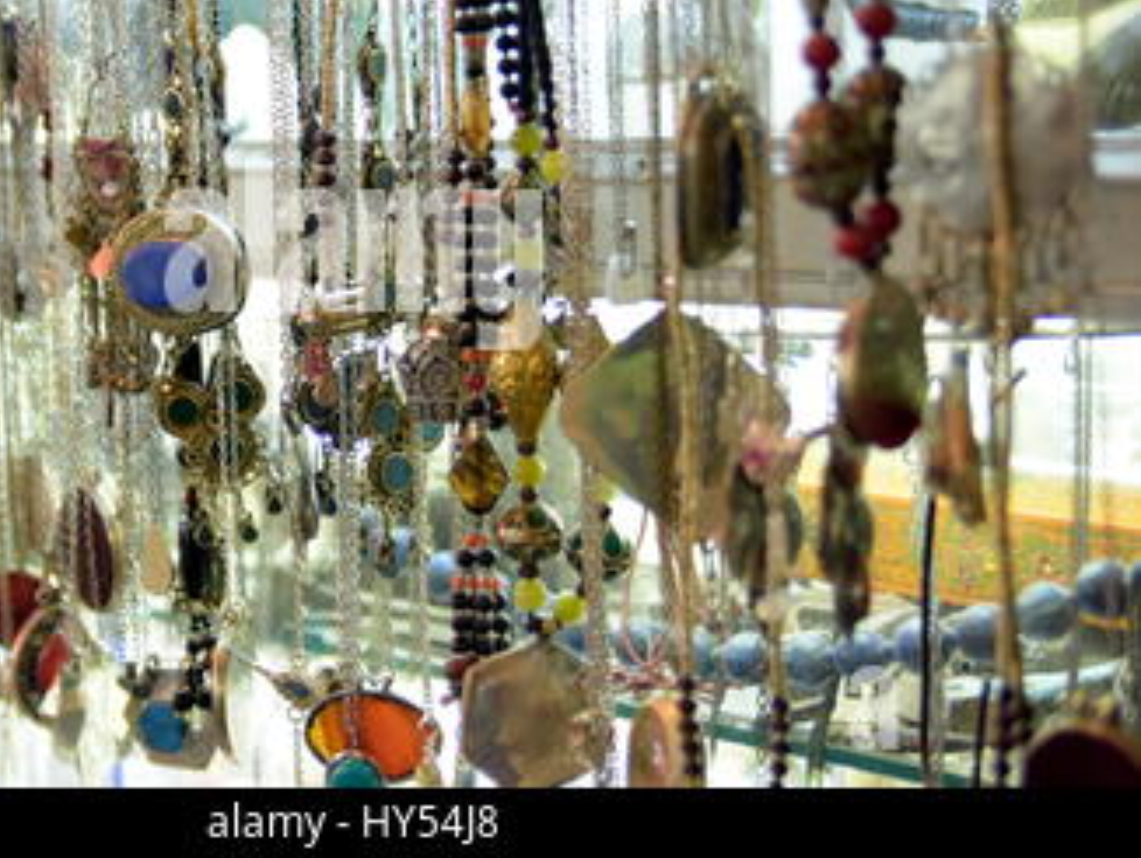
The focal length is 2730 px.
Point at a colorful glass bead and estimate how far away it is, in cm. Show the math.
Location: (831, 155)
Edges: (827, 99), (831, 208)
Span in the image = sqrt((831 - 827)**2 + (208 - 99)**2) = 109 px
Real span ~ 1.7 cm
Distance = focal length * real span / span in the image = 2730 * 1.7 / 109 = 42.6 cm
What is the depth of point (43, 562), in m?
0.631
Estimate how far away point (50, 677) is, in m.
0.621
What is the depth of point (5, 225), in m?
0.649
